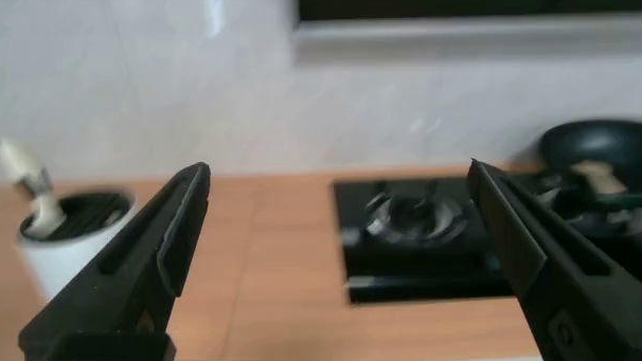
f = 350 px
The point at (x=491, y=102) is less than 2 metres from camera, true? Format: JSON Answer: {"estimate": true}
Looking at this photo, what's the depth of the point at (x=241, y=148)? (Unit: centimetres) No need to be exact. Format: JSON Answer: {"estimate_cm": 95}
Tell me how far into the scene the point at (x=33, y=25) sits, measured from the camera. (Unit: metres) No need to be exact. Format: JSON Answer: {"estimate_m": 0.76}
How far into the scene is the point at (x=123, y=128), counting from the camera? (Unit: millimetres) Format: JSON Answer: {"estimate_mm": 900}
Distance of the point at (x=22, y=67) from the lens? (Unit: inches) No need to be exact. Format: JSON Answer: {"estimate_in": 32}
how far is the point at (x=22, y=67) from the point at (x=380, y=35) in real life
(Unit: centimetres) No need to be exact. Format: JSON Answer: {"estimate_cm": 84}
